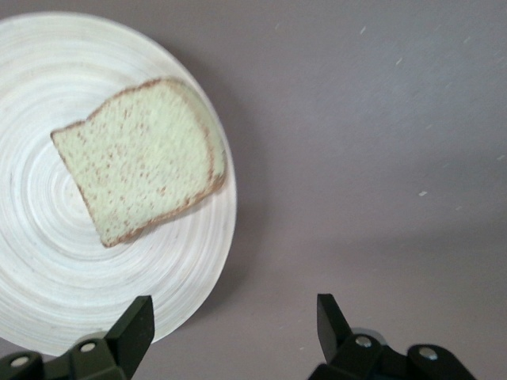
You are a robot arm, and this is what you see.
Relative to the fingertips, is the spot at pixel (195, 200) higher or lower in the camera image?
higher
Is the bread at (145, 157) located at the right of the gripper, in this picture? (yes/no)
no
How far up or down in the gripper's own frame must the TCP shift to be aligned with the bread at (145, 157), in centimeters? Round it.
up by 8 cm
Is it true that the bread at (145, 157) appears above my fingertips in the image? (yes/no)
yes
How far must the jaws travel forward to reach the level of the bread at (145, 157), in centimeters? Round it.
10 cm
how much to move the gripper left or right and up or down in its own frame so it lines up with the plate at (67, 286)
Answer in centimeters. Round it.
left by 17 cm and down by 5 cm
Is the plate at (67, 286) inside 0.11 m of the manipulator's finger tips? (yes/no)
no
